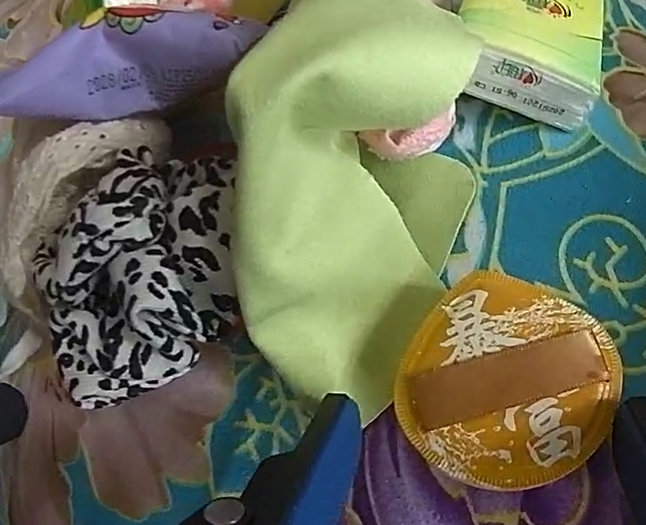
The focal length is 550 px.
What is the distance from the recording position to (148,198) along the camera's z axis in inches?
4.99

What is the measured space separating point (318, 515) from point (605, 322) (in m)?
0.086

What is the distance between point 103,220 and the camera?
12.3 cm

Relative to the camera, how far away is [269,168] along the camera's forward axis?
0.105 metres

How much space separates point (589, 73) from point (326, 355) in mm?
106

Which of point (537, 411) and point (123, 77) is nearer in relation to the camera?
point (537, 411)

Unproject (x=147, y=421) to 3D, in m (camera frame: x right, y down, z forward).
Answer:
(-0.055, 0.046, 0.156)

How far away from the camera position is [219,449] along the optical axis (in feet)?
0.477

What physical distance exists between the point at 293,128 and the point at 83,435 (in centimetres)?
12.1

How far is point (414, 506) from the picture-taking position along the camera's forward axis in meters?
0.122

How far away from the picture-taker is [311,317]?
0.130 metres

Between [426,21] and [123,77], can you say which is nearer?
[426,21]

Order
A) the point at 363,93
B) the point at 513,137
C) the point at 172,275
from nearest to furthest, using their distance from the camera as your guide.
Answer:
the point at 363,93
the point at 172,275
the point at 513,137

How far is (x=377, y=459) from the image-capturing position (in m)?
0.131

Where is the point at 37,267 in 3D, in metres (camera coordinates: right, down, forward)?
(-0.080, 0.001, 0.138)

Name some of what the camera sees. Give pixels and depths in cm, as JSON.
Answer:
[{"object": "lime green cloth", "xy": [327, 148], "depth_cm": 12.5}, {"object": "green tissue pack", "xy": [535, 31], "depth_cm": 14.1}, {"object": "black-and-white leopard-print fabric", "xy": [129, 292], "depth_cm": 12.6}, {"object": "purple packet", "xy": [111, 76], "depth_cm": 14.4}]

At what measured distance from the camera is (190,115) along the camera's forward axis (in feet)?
0.533

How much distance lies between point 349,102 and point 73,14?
0.163 m
